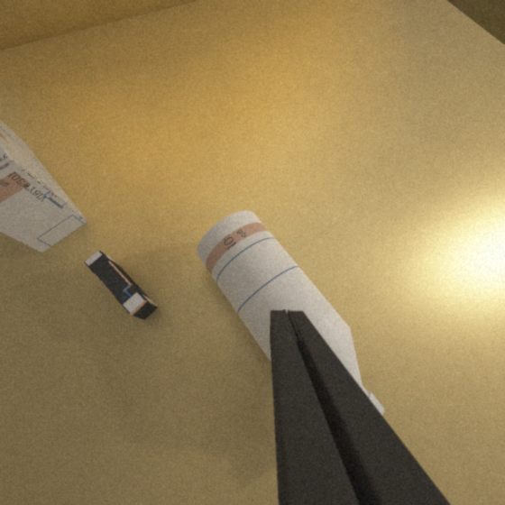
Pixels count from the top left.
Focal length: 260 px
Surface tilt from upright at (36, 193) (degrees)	0
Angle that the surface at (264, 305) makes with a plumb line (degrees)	64
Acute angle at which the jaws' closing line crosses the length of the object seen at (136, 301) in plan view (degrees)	42
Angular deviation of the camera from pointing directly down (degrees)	22
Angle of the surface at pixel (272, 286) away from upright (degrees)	87
